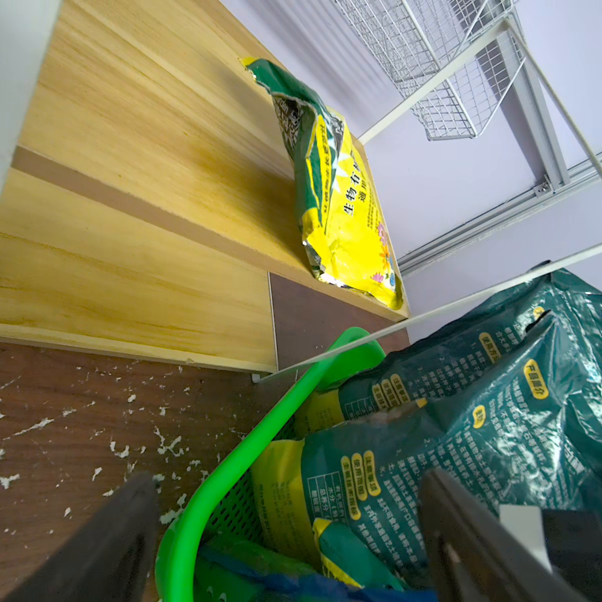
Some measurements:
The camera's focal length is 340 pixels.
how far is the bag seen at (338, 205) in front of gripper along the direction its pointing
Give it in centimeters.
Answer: 13.1 centimetres
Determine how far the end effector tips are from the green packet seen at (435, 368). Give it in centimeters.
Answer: 21.1 centimetres
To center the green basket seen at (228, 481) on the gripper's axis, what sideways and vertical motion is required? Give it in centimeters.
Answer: 3.9 centimetres left, then 12.6 centimetres down
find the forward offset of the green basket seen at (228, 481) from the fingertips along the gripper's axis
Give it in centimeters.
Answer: 9.4 centimetres
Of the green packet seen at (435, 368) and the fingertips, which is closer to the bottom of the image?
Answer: the fingertips
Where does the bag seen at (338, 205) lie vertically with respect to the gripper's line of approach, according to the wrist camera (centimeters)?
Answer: 4.5 centimetres up
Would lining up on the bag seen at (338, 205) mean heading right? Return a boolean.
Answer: true
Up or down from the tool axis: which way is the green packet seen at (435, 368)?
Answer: down
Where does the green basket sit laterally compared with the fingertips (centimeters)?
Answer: 3.9 centimetres left
